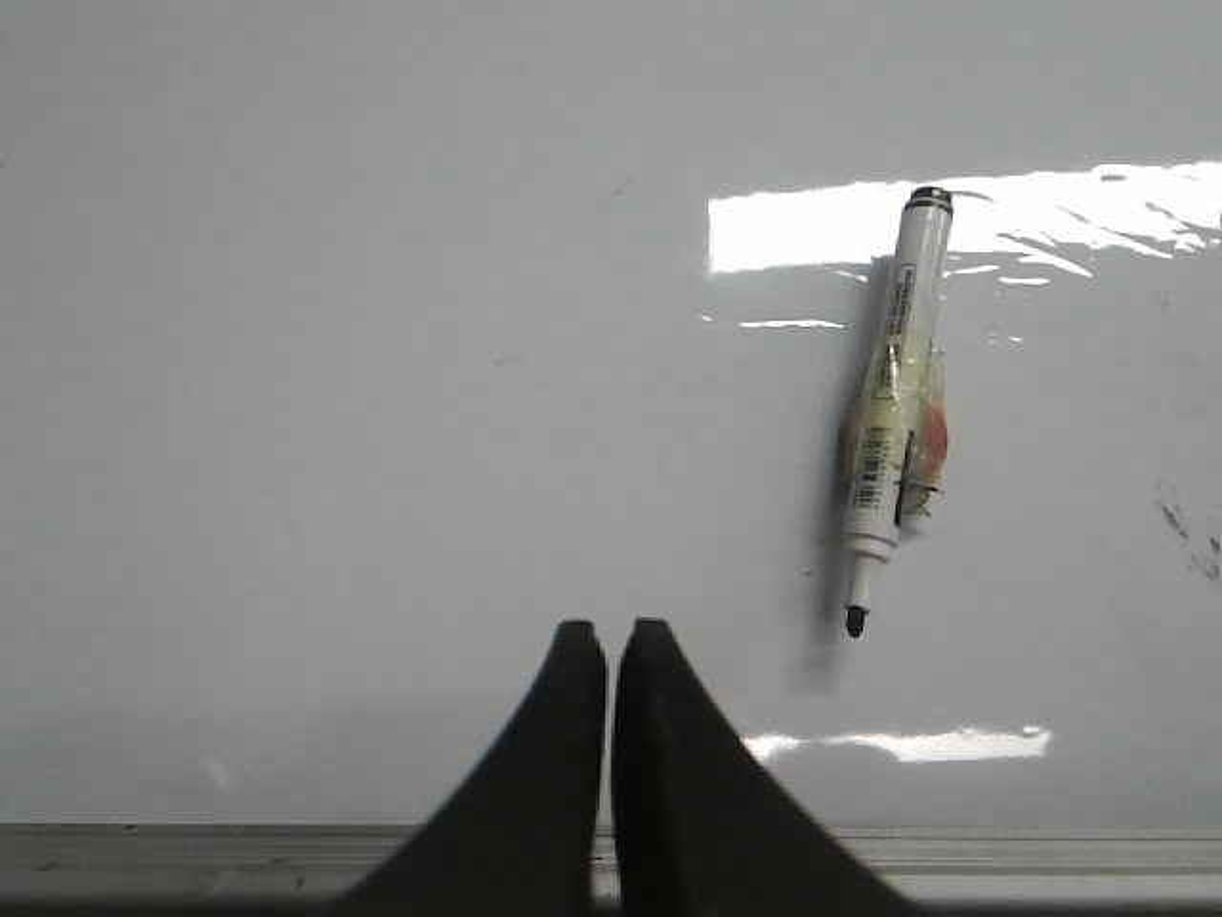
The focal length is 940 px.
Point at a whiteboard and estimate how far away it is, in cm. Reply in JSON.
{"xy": [434, 329], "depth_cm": 29.8}
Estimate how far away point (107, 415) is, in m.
0.287
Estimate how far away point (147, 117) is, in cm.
32.5
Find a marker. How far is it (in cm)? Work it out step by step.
Pixel: (898, 421)
Endpoints: (852, 411), (944, 413)
Size in the image = √((944 − 852)² + (413 − 411)²) = 92 px
True size ≈ 2.7 cm
Depth = focal length × true size ÷ size in the image = 940 × 2.7 ÷ 92 = 27.6 cm
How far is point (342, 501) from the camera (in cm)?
27.8
